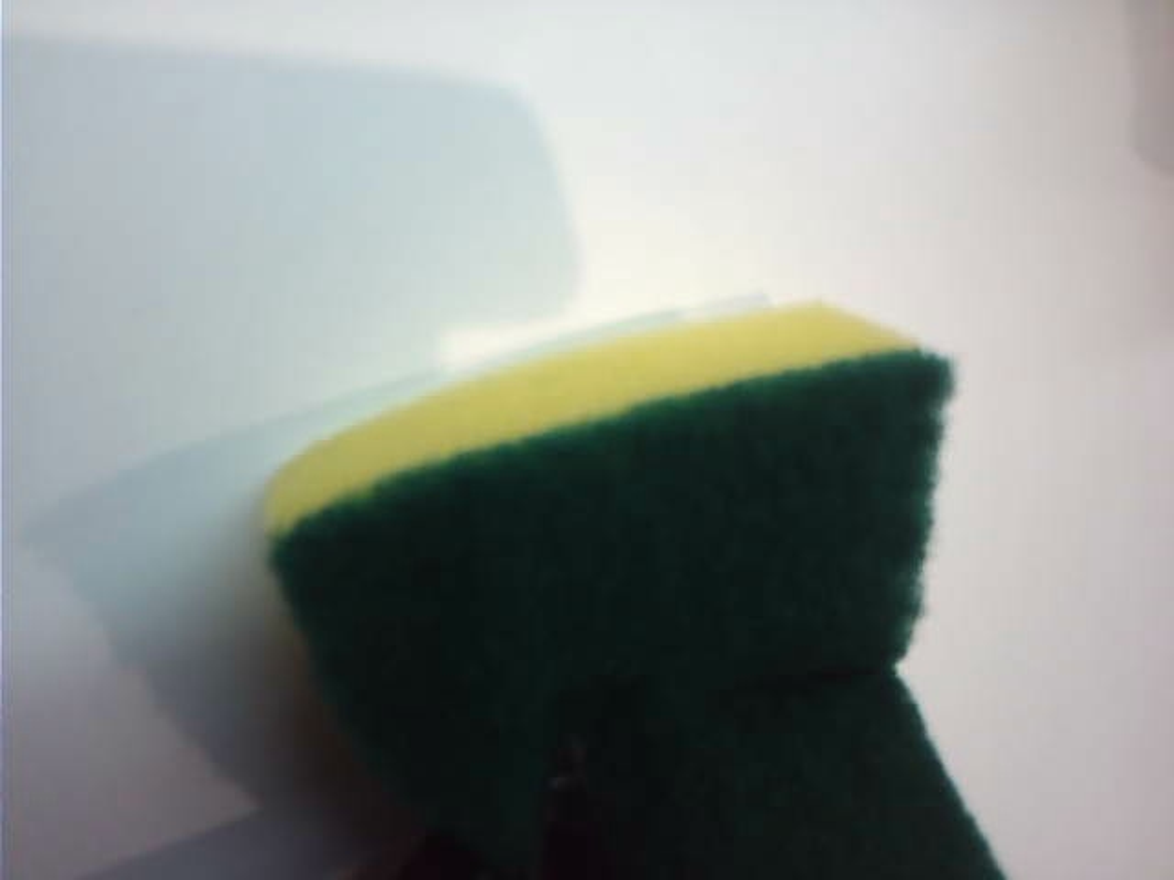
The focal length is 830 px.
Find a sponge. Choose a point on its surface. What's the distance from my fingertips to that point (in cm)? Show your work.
Where the fingertips would meet: pixel (521, 776), depth: about 9.5 cm
Sponge: pixel (637, 549), depth: about 7.5 cm
Forward = object depth - fingertip depth = 7.5 - 9.5 = -2.0 cm
Right of the fingertips: about 1.2 cm
Down from the fingertips: about -2.8 cm
Distance = sqrt(forward^2 + right^2 + down^2) = sqrt((-2.0)^2 + 1.2^2 + (-2.8)^2) = 3.6 cm
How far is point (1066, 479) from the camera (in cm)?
14.6
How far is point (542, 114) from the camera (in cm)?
9.7
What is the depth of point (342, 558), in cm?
6.9
